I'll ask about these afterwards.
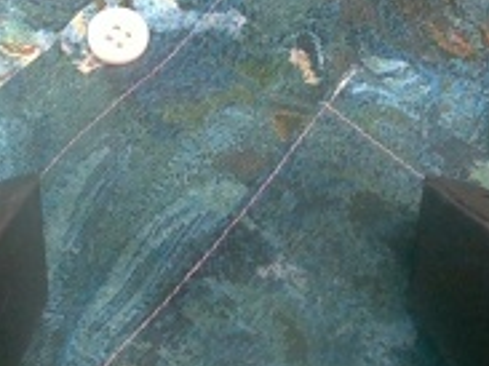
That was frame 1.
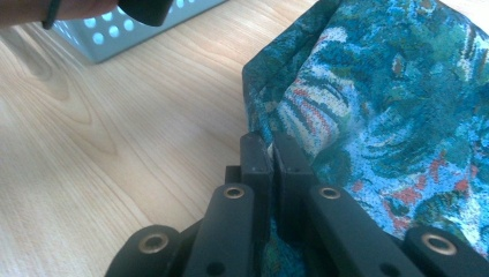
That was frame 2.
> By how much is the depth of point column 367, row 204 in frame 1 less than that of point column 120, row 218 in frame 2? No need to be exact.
3 centimetres
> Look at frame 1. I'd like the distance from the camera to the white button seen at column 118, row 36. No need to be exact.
around 12 centimetres
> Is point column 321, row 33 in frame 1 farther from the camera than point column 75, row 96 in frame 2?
nope
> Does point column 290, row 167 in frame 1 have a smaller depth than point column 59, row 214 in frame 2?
yep
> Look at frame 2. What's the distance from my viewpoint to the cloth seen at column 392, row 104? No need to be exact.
around 11 centimetres
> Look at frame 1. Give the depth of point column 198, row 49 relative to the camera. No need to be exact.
around 12 centimetres
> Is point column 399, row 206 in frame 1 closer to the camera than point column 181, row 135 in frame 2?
yep
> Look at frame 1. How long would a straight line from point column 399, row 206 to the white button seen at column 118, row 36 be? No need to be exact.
around 6 centimetres
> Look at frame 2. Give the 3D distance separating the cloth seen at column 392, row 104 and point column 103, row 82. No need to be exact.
around 22 centimetres
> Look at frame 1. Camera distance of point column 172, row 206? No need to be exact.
around 10 centimetres
